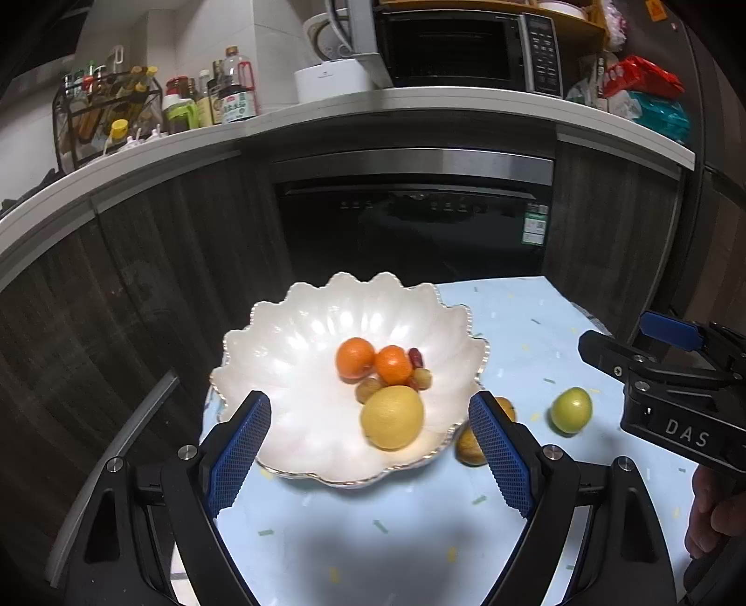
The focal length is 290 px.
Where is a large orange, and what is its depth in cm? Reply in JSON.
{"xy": [392, 361], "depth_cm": 29.0}
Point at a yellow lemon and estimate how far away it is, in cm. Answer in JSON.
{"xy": [392, 415], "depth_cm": 22.9}
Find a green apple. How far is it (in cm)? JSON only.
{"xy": [571, 411], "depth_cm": 21.9}
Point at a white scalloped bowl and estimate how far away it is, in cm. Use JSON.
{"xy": [283, 354], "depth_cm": 34.6}
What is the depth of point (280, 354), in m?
0.344
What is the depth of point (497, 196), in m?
0.455
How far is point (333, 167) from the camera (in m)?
0.518
